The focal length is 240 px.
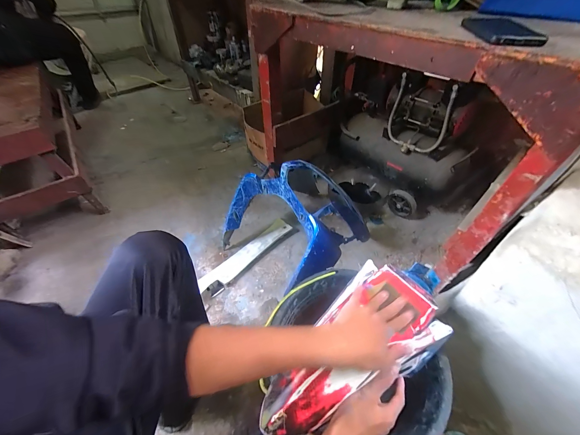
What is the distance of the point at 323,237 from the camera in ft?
2.144

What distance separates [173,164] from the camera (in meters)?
1.343

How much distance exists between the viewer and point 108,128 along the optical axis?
156.5 centimetres

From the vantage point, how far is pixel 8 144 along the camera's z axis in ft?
2.476

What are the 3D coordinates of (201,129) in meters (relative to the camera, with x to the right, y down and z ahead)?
(-0.534, -0.530, 1.466)

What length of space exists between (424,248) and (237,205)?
0.695 metres

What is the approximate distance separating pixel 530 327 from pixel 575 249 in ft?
0.481

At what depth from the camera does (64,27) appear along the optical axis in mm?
1365

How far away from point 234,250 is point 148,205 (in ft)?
1.757

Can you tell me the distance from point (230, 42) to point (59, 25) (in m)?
0.951

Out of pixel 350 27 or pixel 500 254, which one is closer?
pixel 500 254

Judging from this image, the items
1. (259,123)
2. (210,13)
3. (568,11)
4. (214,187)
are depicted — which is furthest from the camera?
(210,13)

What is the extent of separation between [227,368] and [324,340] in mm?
127

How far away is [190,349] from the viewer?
0.298 meters

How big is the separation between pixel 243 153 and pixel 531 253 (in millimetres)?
1280

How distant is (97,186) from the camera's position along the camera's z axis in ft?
3.922

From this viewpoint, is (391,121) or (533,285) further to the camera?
(391,121)

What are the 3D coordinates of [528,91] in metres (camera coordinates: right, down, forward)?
(0.362, -0.192, 0.370)

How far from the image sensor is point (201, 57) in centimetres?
151.1

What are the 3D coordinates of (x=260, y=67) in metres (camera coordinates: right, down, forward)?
(-0.097, -0.497, 0.808)

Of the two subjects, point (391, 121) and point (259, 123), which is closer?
point (391, 121)

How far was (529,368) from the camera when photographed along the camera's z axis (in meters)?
0.443

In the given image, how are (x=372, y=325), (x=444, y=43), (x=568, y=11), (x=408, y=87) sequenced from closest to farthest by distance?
(x=372, y=325)
(x=444, y=43)
(x=568, y=11)
(x=408, y=87)
